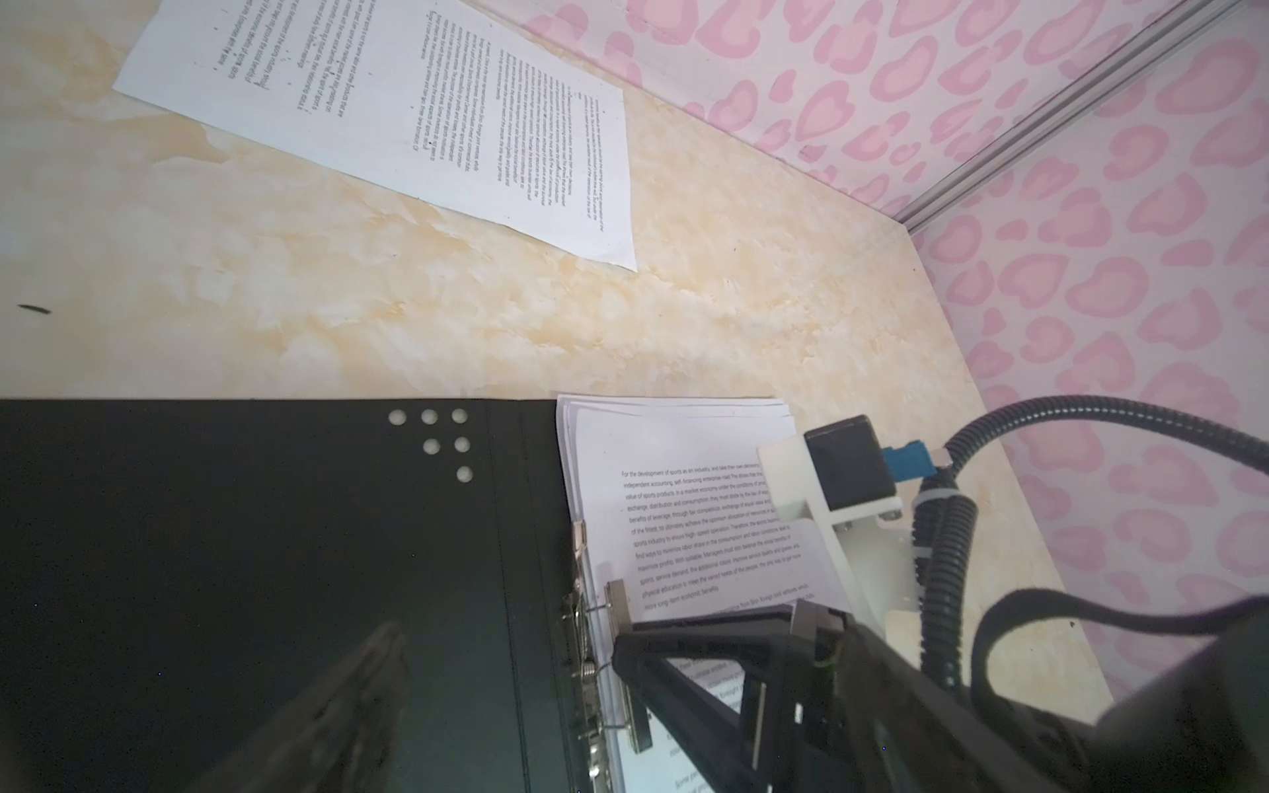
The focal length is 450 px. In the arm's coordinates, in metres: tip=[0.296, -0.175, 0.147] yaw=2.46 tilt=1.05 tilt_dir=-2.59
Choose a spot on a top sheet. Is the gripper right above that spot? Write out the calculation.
Top sheet: pixel (403, 92)
Where the gripper would land: (463, 652)
Error right in the image ≈ -0.090 m
Error up in the image ≈ 0.314 m
Image right, in the arm's axes = (cos(yaw), sin(yaw)) = (cos(2.46), sin(2.46)) = (-0.777, 0.630)
Image up, in the arm's axes = (-sin(yaw), cos(yaw)) = (-0.630, -0.777)
Move = error right × image right + error up × image up = -0.090 × (-0.777, 0.630) + 0.314 × (-0.630, -0.777) = (-0.128, -0.301) m
Target = tip + move = (0.296, -0.175) + (-0.128, -0.301) = (0.168, -0.476) m
Distance to move = √((-0.128)² + (-0.301)²) = 0.327 m
Lined up (within 0.02 m)? 0.327 ≥ 0.02, so no
